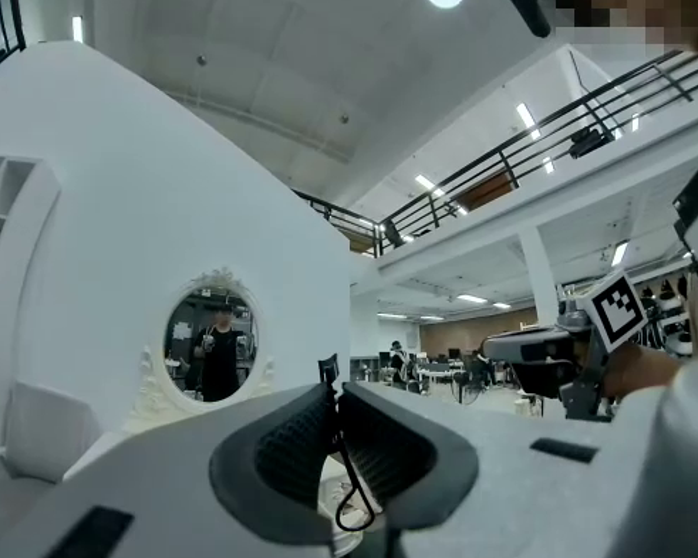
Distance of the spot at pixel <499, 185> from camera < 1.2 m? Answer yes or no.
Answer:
No
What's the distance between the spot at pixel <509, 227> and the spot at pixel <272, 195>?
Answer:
2.50 m
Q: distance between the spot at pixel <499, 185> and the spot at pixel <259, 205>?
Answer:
3.12 m
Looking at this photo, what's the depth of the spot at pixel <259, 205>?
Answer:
1.23 m
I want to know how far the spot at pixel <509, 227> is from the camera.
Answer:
2.14 m
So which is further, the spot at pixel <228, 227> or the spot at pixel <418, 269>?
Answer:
The spot at pixel <418, 269>
